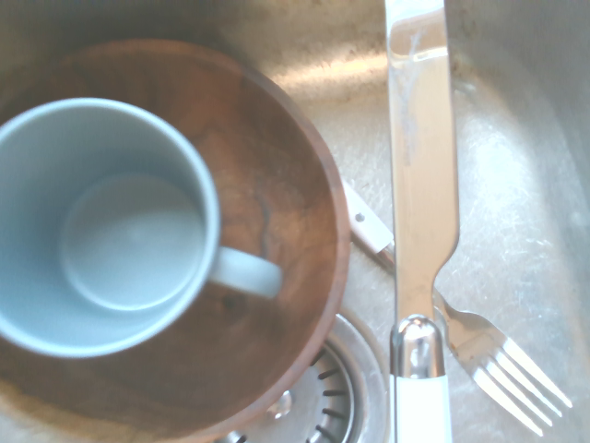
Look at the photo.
the drain grate at pixel (343, 392) to the surface at (193, 79) dist	174 mm
the surface at (507, 250) observed depth	294 mm
the surface at (534, 398) depth from viewpoint	283 mm
range to the surface at (516, 139)	300 mm
the surface at (312, 228) camera depth	269 mm
depth reading for the drain grate at pixel (343, 392)	290 mm
